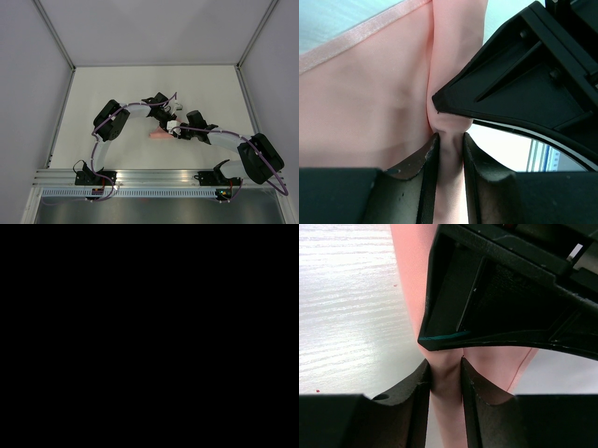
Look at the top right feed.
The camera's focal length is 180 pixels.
### How far laterally do the gripper fingers have to travel to be aligned with the stitched hem @ <360, 32>? A rough figure will do. Tell me briefly.
52 mm left, roughly.

### After going 40 mm forward, am I still short of the stitched hem @ <360, 32>?
Nope.

